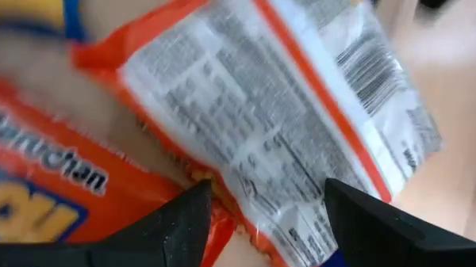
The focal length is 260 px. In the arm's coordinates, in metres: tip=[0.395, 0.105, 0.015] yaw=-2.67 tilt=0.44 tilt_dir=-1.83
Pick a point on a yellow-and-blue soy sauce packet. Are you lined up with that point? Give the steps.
Yellow-and-blue soy sauce packet: at (48, 17)
Spot straight below the gripper: (271, 187)
Gap right in the image ≈ -0.086 m
Gap up in the image ≈ 0.069 m
Image right, in the arm's axes = (cos(yaw), sin(yaw)) = (cos(-2.67), sin(-2.67)) = (-0.891, -0.454)
Image up, in the arm's axes = (-sin(yaw), cos(yaw)) = (0.454, -0.891)
Move = gap right × image right + gap up × image up = -0.086 × (-0.891, -0.454) + 0.069 × (0.454, -0.891) = (0.108, -0.022) m
Target = tip + move = (0.395, 0.105) + (0.108, -0.022) = (0.503, 0.083) m
Length of the move = √(0.108² + (-0.022)²) = 0.110 m
Lined up (within 0.02 m)? 0.110 ≥ 0.02, so no
